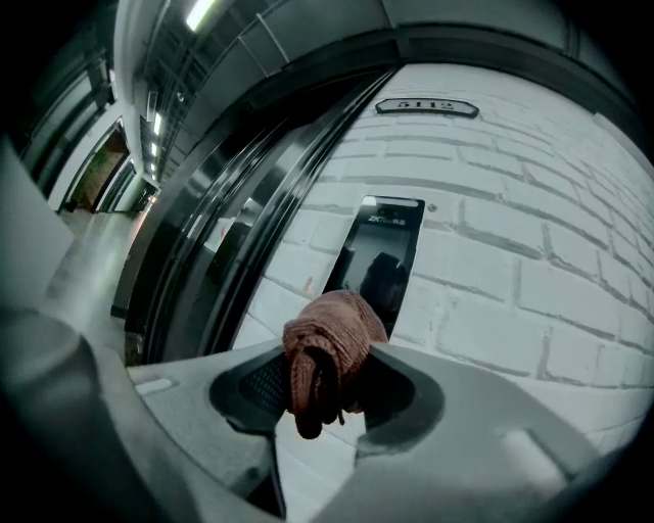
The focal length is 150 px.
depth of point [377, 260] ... 14.3 centimeters
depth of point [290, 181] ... 24.0 centimeters
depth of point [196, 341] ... 17.8 centimeters
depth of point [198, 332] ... 18.3 centimeters
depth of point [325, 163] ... 27.4 centimeters
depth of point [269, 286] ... 21.3 centimeters
